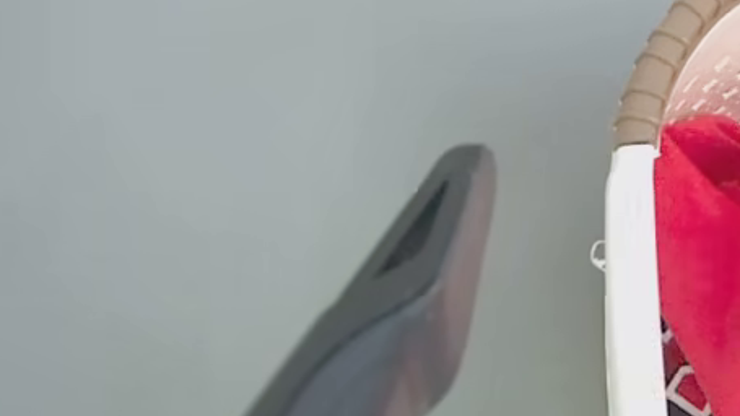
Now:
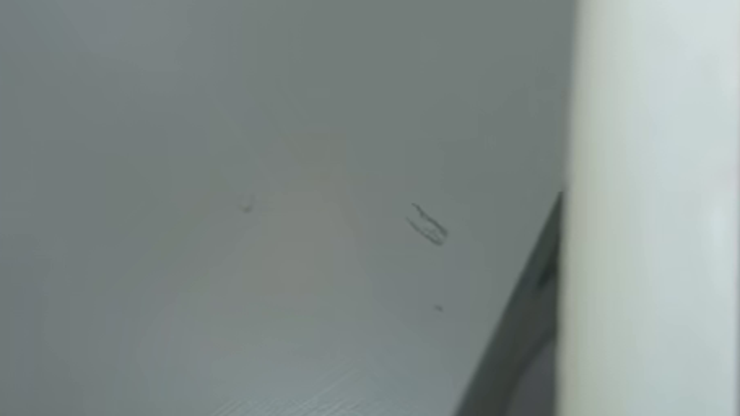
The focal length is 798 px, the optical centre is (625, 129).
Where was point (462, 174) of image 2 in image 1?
[520, 397]
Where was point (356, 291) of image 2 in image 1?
out of view
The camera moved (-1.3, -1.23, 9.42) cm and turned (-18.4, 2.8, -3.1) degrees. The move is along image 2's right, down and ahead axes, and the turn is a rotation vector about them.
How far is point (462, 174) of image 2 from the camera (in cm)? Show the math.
In image 1: (520, 397)
Lens distortion: small
Without the rotation = (520, 397) rotated by (18.4, -2.8, 3.1) degrees = (479, 126)
Disparity in y = 126 - 174 = -48 px
Pixels from centre = 126 - 129 = -3 px
Depth = (focal length * move down - pixels from centre * move ahead) / disparity = (798 * (-1.23) - (-3) * 9.42) / (-48) = (-981.54 - (-28.26)) / (-48) = -953.28 / (-48) = 19.9 cm
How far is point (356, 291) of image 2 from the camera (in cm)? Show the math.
In image 1: out of view, so can't triangulate
Depth by eye ≈ 19.8 cm
